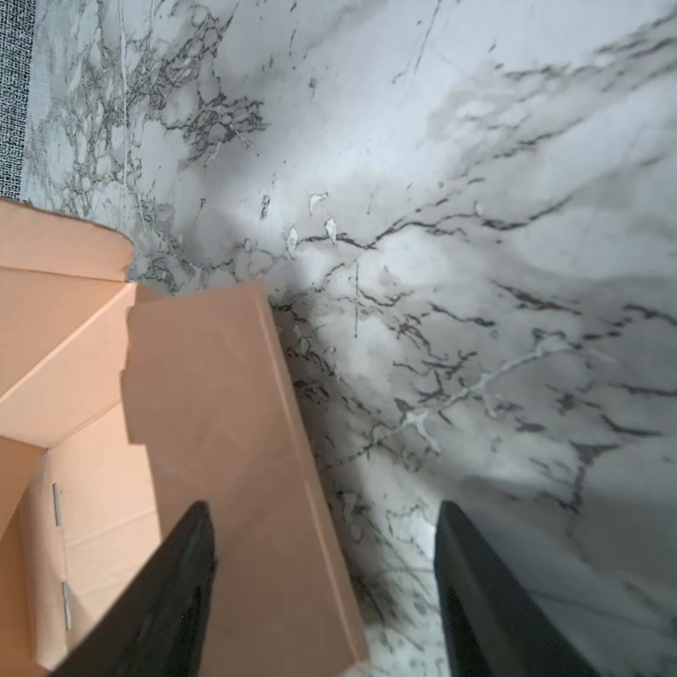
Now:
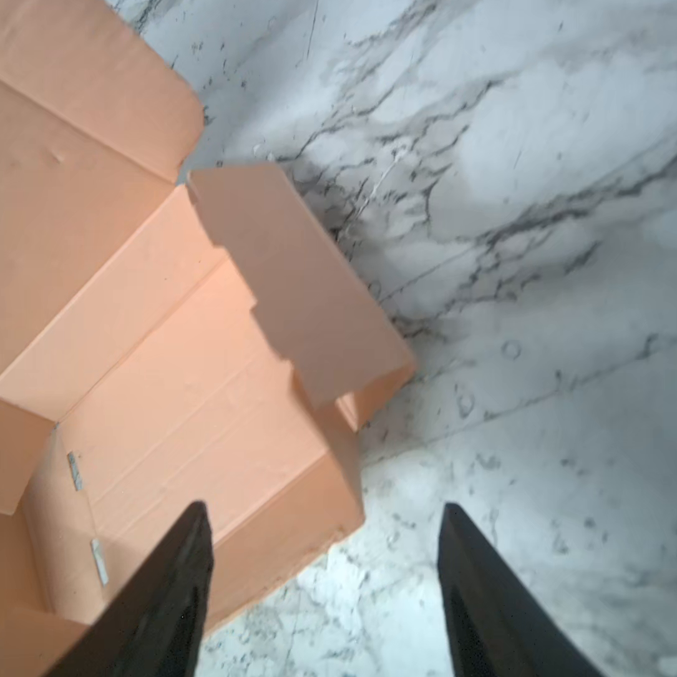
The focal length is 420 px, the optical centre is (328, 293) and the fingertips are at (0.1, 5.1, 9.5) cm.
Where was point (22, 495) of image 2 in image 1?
[13, 516]
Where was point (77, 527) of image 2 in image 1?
[54, 564]
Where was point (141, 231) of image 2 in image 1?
[96, 318]
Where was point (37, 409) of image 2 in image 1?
[24, 438]
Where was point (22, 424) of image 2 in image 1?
[10, 452]
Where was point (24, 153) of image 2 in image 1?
out of view
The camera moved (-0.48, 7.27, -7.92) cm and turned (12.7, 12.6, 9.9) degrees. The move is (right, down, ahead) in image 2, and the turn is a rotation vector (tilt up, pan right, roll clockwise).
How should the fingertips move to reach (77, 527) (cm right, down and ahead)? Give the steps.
Same point in image 1: (54, 564)
Lens distortion: small
Without the rotation = (54, 564) rotated by (-12.7, -12.6, -9.9) degrees = (-109, 888)
Shift in y = 888 - 527 = 361 px
Pixels from centre = 888 - 293 = 595 px
Depth = (focal length * move down - pixels from centre * move ahead) / shift = (420 * 7.27 - 595 * (-7.92)) / 361 = (3053.4 - (-4712.4)) / 361 = 7765.8 / 361 = 21.5 cm
Right of the camera ~ -12.8 cm
Down from the camera ~ 11.2 cm
Offset = (right, down, depth) - fingertips = (-12.8, 11.2, 21.5) - (0.1, 5.1, 9.5) = (-12.9, 6.1, 12.0) cm
Between the fingers? no
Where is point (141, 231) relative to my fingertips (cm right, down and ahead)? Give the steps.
Same point in image 1: (96, 318)
Lens distortion: small
Without the rotation = (96, 318) rotated by (-12.7, -12.6, -9.9) degrees = (-43, 486)
Shift in y = 486 - 231 = 255 px
Pixels from centre = 486 - 293 = 193 px
Depth = (focal length * move down - pixels from centre * move ahead) / shift = (420 * 7.27 - 193 * (-7.92)) / 255 = (3053.4 - (-1528.56)) / 255 = 4581.96 / 255 = 18.0 cm
Right of the camera ~ -8.0 cm
Down from the camera ~ -2.5 cm
Offset = (right, down, depth) - fingertips = (-8.0, -2.5, 18.0) - (0.1, 5.1, 9.5) = (-8.1, -7.6, 8.5) cm
Between the fingers? no
